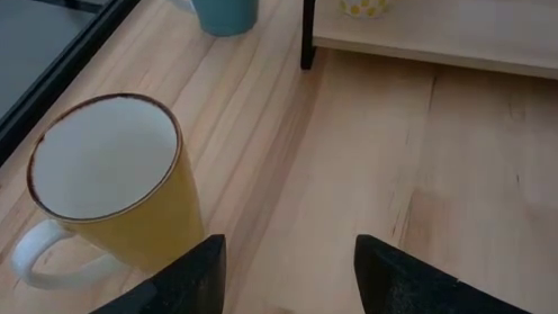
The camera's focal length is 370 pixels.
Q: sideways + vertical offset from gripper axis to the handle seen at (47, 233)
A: Left by 13.7 centimetres; down by 4.0 centimetres.
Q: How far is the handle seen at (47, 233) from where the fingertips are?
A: 17.0 centimetres.
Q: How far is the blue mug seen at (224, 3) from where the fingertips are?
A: 37.9 centimetres.
